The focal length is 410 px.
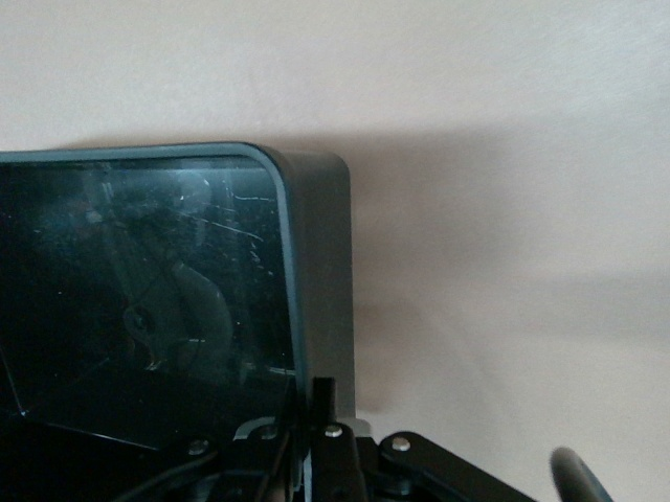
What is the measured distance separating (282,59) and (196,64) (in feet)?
0.184

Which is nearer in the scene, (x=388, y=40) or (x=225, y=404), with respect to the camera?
(x=388, y=40)

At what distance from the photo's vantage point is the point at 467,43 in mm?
192

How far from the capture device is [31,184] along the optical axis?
26.4 cm

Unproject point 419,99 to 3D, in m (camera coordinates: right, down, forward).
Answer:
(0.042, -0.078, 0.206)

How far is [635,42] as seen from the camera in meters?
0.172

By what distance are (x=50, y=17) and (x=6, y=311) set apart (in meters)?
0.199

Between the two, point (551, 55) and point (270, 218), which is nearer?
point (551, 55)

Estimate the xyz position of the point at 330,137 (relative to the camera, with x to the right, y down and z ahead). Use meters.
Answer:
(-0.004, -0.065, 0.227)

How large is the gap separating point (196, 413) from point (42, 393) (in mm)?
133

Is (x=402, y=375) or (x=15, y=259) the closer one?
(x=402, y=375)

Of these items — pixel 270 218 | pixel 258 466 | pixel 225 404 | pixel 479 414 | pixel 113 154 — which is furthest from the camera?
pixel 225 404

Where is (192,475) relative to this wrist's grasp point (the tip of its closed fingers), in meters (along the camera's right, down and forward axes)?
(-0.026, -0.003, -0.062)

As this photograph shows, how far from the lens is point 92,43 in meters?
0.254

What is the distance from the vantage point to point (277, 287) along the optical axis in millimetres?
244

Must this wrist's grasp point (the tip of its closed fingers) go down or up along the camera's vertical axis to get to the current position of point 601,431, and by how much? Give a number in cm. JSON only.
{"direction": "down", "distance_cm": 4.2}

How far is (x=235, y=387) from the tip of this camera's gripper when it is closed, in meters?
0.135

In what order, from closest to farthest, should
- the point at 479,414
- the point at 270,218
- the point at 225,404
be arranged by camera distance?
the point at 270,218 → the point at 479,414 → the point at 225,404

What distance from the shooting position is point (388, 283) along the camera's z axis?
242 mm

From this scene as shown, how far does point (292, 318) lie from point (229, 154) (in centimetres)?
5.7

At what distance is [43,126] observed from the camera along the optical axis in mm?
286

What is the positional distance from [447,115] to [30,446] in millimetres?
343

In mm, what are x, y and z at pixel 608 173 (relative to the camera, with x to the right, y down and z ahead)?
(128, -38, 189)

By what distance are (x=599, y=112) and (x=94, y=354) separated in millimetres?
361

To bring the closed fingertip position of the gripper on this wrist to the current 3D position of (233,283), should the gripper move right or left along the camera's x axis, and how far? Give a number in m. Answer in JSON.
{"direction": "left", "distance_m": 0.055}

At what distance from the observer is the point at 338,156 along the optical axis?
0.735 ft

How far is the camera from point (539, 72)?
0.186 m
